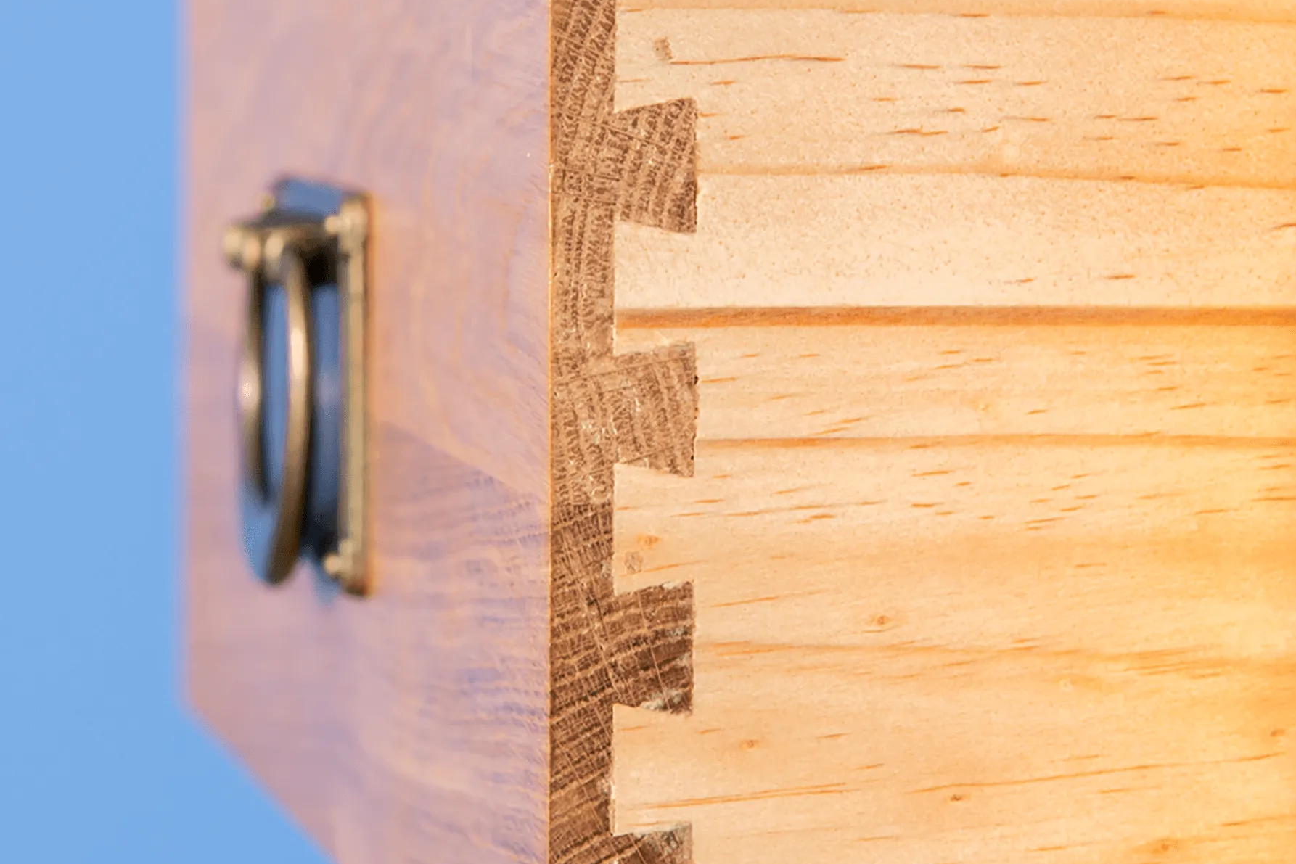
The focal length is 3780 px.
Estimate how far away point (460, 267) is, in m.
0.514
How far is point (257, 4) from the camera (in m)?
0.652
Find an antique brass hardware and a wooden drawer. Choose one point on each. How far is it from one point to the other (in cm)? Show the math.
Antique brass hardware: at (303, 382), depth ≈ 57.7 cm
Wooden drawer: at (802, 455), depth ≈ 48.2 cm
Gap in the image plane ≈ 7.5 cm
Depth gap = 57.7 − 48.2 = 9.5 cm
Straight-line distance = √(gap in the image plane² + depth gap²) = √(7.5² + 9.5²) = 12.1 cm
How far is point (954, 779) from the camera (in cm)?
49.1
